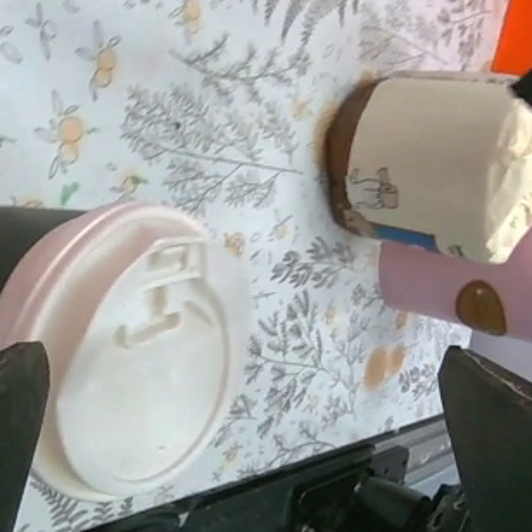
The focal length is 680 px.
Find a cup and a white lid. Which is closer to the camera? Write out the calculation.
Cup: pixel (527, 299), depth ≈ 48.4 cm
White lid: pixel (151, 373), depth ≈ 19.3 cm
Depths: 19.3 < 48.4
Closer to the camera: white lid
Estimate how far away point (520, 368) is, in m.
0.788
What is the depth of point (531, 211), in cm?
45.7
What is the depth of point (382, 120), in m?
0.434
